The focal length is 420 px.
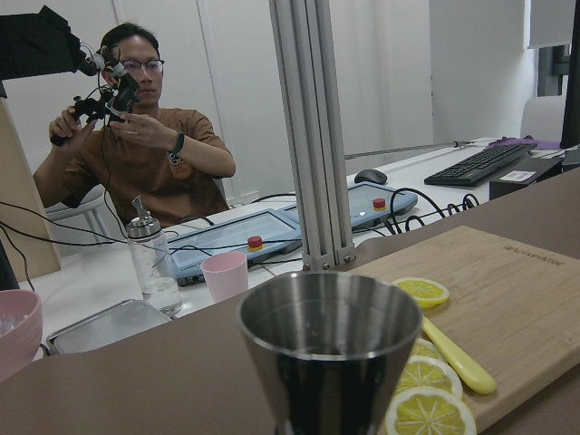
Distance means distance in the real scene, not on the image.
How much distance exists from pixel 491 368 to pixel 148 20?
2328 millimetres

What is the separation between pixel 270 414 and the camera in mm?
336

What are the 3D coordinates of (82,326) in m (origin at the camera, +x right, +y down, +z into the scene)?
(-0.316, 0.162, 0.639)

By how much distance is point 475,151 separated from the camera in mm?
1479

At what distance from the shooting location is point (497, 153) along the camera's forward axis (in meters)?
1.308

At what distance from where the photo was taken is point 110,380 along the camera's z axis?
405mm

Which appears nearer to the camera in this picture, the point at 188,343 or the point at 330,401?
the point at 330,401

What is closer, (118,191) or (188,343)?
(188,343)

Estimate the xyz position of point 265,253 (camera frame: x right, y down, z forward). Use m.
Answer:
(-0.049, 0.066, 0.836)

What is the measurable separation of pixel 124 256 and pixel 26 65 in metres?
0.458

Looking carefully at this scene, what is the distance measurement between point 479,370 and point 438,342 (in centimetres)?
4.2

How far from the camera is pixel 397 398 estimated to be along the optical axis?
0.978 ft

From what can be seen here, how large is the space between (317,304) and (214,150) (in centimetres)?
118.1

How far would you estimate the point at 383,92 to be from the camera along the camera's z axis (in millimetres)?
2537

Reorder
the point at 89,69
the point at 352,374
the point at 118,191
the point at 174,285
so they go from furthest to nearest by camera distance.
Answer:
the point at 118,191, the point at 89,69, the point at 174,285, the point at 352,374

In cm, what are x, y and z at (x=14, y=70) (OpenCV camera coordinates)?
(-56.9, -30.9, 86.5)

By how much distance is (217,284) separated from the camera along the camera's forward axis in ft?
2.182

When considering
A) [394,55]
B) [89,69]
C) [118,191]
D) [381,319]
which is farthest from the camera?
[394,55]

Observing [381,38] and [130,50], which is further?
[381,38]

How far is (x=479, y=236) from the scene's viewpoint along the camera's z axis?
551mm

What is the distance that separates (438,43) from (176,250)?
76.28 inches

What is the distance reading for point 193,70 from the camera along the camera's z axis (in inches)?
91.24

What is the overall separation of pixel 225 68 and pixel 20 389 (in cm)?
224.3
